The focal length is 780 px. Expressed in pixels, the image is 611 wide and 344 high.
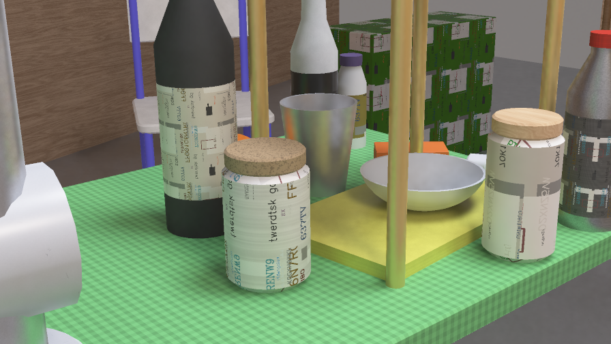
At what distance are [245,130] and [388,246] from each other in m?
2.297

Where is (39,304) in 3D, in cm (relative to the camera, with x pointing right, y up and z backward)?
(-15.4, -7.6, -45.4)

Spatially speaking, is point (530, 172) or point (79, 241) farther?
point (79, 241)

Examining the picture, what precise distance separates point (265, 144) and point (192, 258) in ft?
0.466

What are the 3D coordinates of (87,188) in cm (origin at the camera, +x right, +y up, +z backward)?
(-25.6, -1.9, -92.0)

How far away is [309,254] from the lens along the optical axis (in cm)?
67.1

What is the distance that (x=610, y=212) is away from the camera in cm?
76.8

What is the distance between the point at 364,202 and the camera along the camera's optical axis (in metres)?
0.823

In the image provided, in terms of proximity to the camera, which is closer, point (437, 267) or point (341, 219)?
point (437, 267)

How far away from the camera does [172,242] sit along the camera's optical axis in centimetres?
76.3

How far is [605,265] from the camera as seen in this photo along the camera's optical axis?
98.51 inches

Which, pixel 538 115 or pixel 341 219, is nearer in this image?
pixel 538 115

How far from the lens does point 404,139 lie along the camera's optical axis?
2.045ft

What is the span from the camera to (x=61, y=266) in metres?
0.447

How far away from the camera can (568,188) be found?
0.776 m

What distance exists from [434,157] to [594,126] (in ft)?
0.604

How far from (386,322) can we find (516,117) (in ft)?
0.723

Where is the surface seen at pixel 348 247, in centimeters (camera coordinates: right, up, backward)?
(3.9, -6.8, -71.2)

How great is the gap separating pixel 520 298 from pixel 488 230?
0.068m

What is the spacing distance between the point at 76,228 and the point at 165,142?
0.454ft

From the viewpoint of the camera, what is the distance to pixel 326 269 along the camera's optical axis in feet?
2.295
